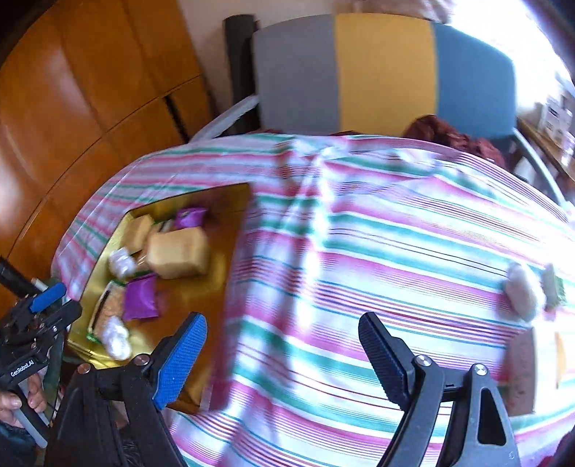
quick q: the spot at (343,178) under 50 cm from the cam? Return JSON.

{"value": true}

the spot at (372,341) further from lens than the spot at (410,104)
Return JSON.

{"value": false}

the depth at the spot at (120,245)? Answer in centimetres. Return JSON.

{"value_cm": 32.3}

